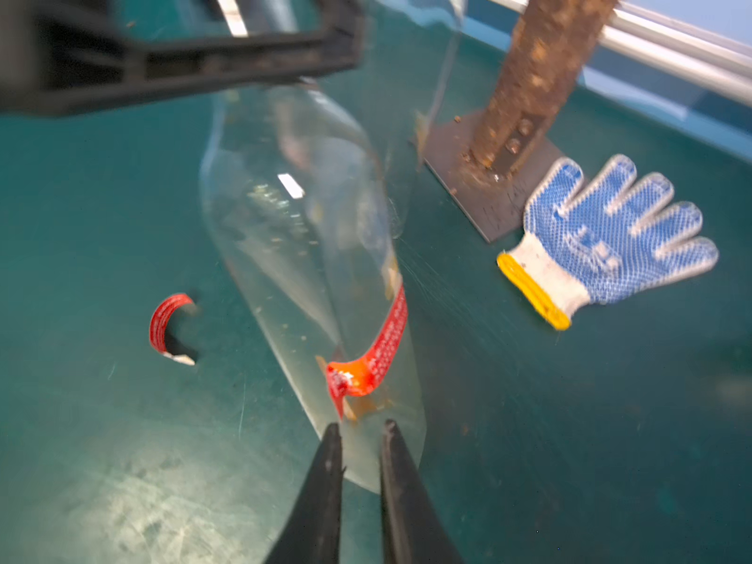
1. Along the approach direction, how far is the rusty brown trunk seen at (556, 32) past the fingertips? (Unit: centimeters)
19.4
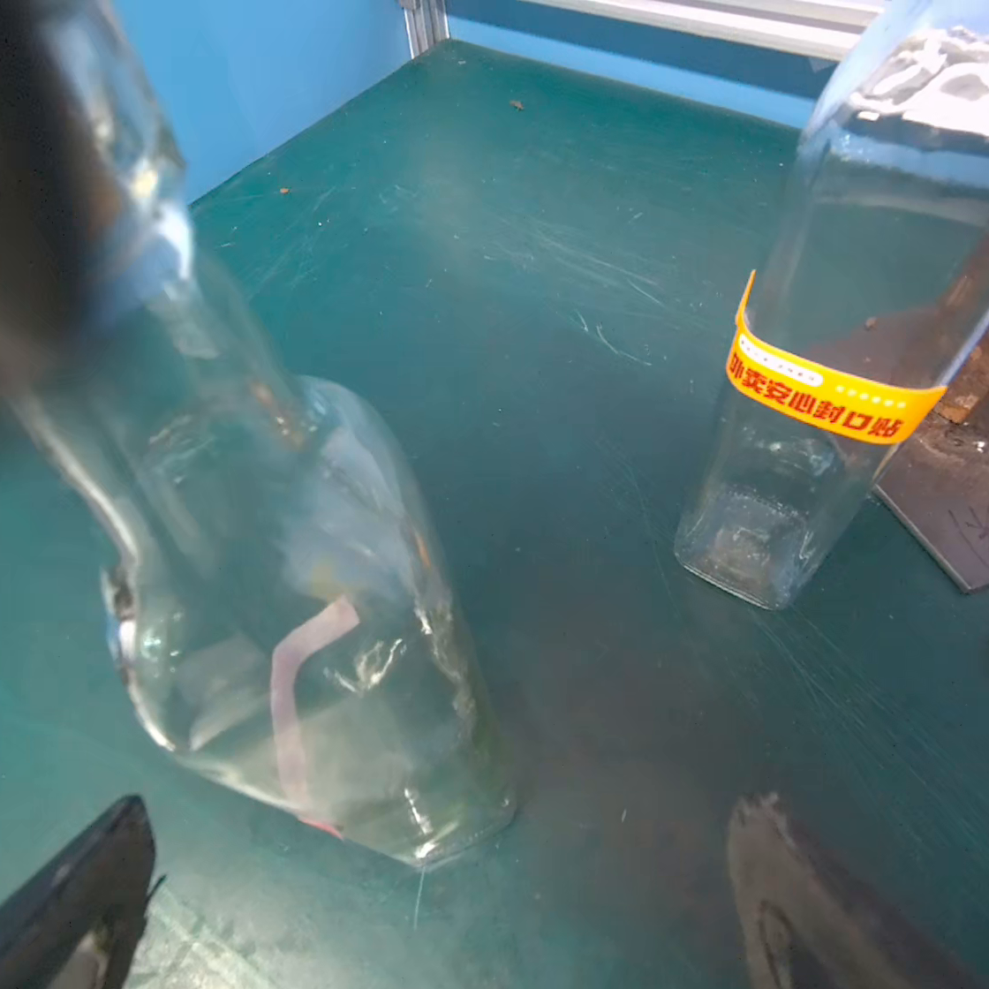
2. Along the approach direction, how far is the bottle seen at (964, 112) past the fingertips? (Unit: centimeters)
8.2
